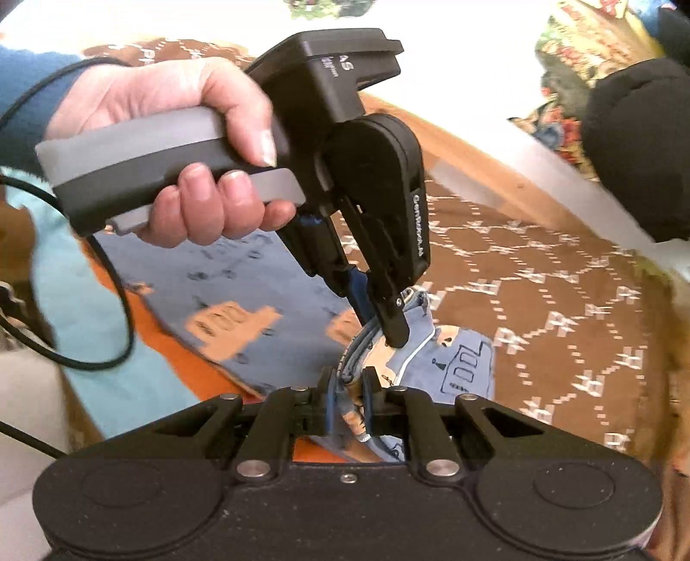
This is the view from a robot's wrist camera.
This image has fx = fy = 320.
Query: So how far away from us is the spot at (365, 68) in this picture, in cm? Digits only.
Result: 13.7
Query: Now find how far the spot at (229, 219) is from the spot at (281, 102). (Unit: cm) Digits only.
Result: 6.3
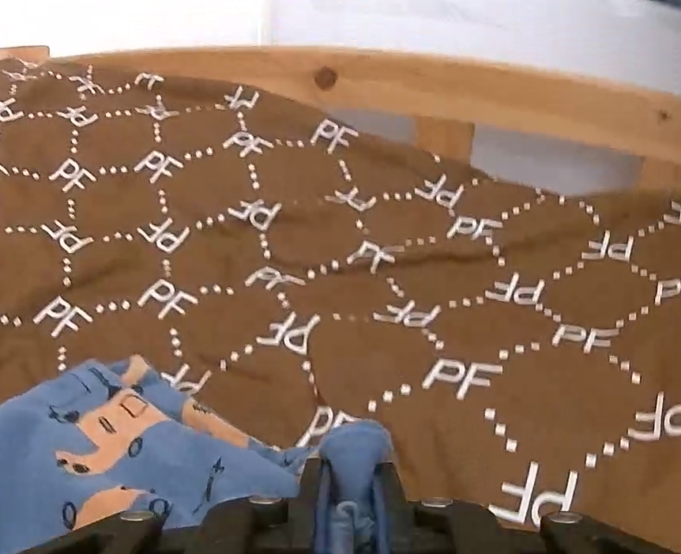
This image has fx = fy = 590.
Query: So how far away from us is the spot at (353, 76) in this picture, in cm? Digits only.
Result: 50.5
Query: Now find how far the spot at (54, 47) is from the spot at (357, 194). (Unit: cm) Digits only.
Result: 51.0
